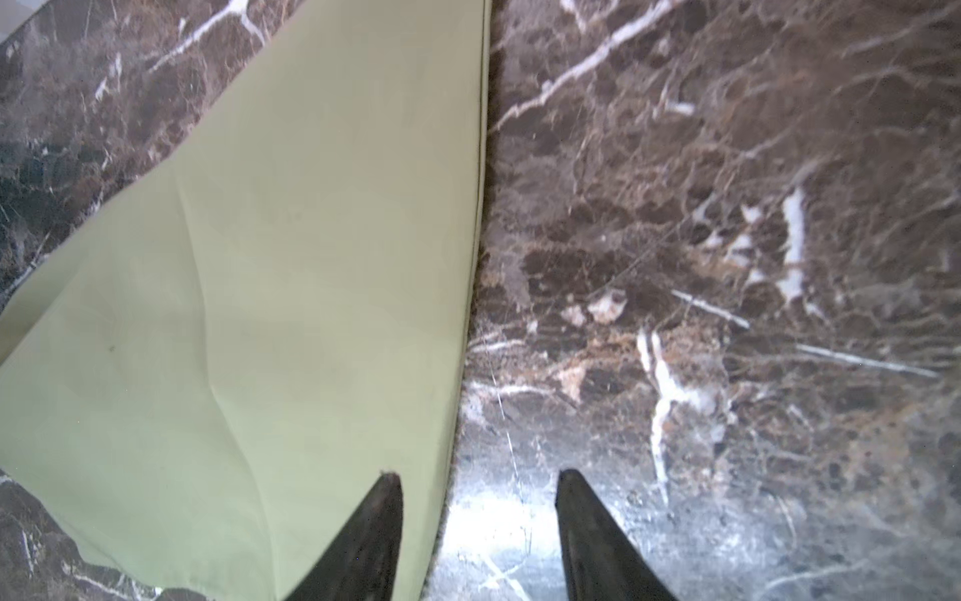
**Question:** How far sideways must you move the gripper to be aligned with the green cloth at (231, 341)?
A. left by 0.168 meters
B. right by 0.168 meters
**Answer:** A

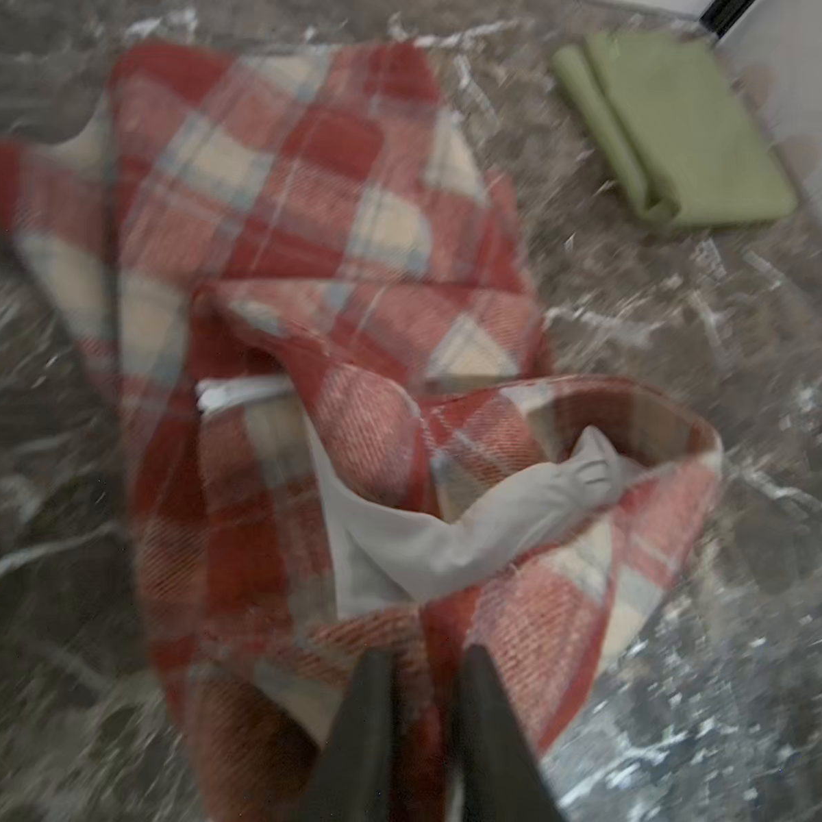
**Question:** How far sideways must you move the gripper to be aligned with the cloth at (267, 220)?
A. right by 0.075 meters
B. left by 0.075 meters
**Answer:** B

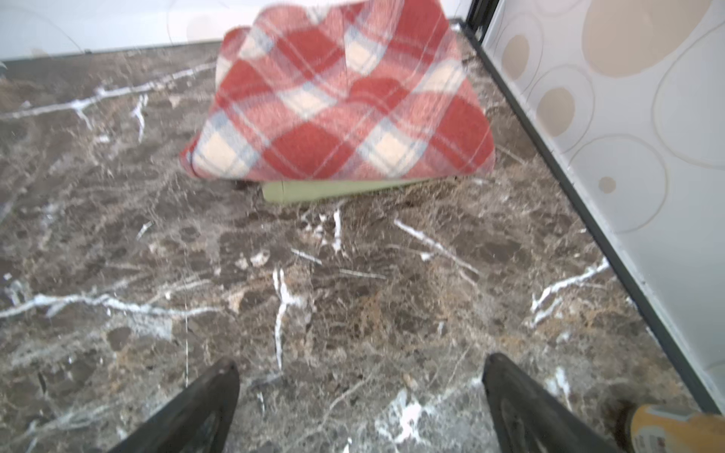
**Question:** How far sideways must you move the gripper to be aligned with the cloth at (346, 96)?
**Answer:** left by 0.012 meters

